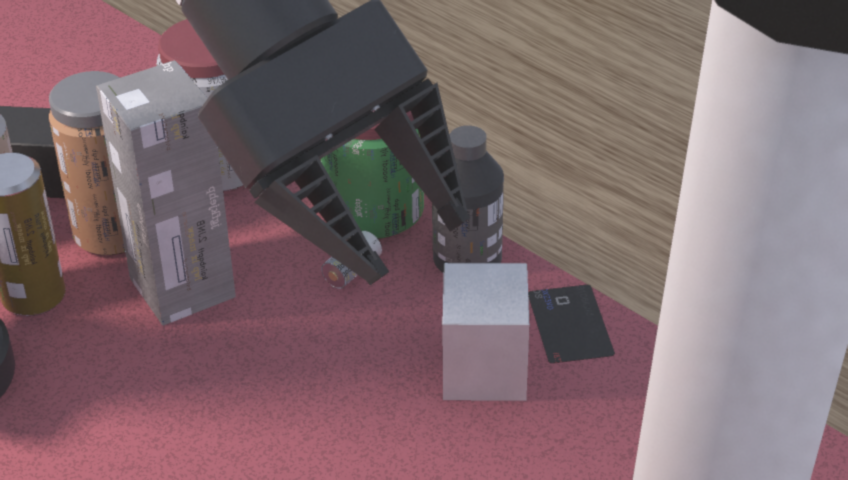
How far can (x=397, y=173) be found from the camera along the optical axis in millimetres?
1340

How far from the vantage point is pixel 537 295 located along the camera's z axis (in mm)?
1326

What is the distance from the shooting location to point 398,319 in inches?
51.47

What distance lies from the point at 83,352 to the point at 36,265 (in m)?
0.08

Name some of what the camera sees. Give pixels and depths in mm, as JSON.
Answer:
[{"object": "card", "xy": [570, 324], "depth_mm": 1299}, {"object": "bottle", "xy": [479, 201], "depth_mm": 1291}]

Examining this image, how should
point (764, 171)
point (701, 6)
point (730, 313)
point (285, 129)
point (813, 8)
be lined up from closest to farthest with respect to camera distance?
point (813, 8)
point (764, 171)
point (730, 313)
point (285, 129)
point (701, 6)

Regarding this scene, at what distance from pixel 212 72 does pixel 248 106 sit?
51.0 centimetres

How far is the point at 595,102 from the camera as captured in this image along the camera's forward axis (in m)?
2.58

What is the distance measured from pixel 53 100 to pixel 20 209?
0.10 metres

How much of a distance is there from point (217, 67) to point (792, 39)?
34.65 inches

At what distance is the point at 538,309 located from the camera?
131.3cm

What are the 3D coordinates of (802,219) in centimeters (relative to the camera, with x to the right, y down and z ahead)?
(14.0, -0.8, 59.4)

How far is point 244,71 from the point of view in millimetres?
863

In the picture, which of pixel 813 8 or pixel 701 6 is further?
pixel 701 6

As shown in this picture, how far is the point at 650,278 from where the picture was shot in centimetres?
225.7

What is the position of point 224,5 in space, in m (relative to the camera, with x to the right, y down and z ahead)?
(-0.108, -0.127, 0.868)

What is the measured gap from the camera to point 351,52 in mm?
887

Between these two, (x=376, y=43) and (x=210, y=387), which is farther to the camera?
(x=210, y=387)
